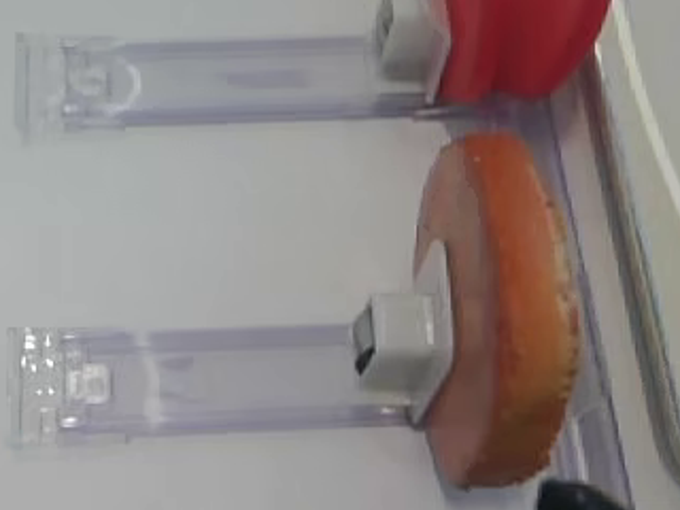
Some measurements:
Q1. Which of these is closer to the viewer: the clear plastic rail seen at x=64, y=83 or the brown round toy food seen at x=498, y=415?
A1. the brown round toy food

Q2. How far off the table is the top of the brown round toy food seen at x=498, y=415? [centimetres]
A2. 9.6 centimeters

